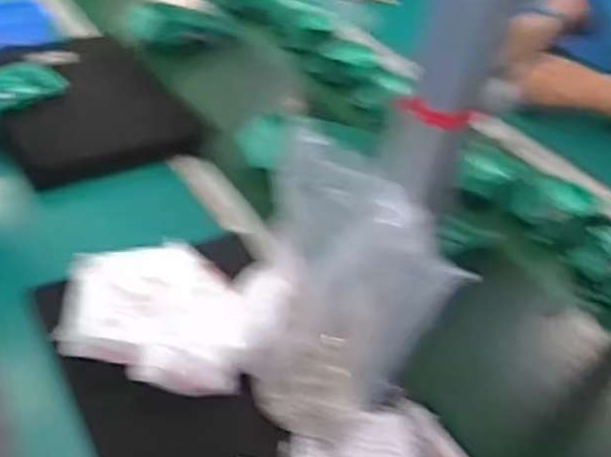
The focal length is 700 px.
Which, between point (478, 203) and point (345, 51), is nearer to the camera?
point (478, 203)

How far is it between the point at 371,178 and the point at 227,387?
0.689 feet

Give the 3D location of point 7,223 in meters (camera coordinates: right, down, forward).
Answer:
(-0.367, -0.010, 0.822)

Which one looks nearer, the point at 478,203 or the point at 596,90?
the point at 478,203

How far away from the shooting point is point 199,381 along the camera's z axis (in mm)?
572

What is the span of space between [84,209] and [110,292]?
12.22 inches

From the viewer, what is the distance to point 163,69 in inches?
42.81

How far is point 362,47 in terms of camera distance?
1185 mm

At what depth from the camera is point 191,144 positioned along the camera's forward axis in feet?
3.01

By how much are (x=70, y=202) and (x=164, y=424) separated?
42.4 cm

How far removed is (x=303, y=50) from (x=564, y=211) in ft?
1.63

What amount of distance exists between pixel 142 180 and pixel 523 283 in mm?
469

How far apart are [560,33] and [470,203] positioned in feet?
1.56

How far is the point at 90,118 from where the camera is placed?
988mm

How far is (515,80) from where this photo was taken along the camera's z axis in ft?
3.76

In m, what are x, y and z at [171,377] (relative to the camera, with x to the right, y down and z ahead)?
(-0.110, 0.123, 0.561)

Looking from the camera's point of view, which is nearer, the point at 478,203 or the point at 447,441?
the point at 447,441

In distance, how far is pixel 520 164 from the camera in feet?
3.13

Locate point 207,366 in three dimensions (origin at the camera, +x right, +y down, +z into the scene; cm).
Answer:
(-8.3, 11.7, 58.1)

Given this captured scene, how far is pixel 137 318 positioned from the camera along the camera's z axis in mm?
586

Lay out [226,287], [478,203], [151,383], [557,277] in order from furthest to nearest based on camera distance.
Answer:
1. [478,203]
2. [557,277]
3. [226,287]
4. [151,383]

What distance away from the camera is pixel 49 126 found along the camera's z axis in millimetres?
961

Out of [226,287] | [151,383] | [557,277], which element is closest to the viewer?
[151,383]
